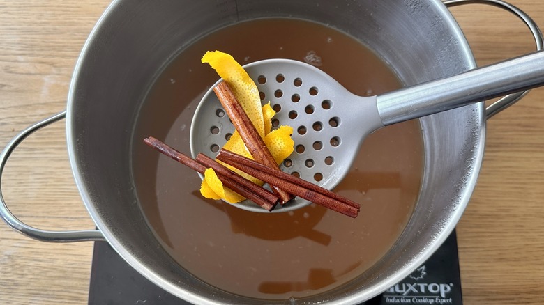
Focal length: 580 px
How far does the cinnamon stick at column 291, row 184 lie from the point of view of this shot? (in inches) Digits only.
13.5
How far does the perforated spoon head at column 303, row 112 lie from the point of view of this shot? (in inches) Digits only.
14.4
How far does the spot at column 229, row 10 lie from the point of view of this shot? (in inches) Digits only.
16.1
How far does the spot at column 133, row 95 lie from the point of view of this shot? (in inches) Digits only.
15.7
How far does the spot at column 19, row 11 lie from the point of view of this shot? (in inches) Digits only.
16.8
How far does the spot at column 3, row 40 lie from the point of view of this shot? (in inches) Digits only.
16.7
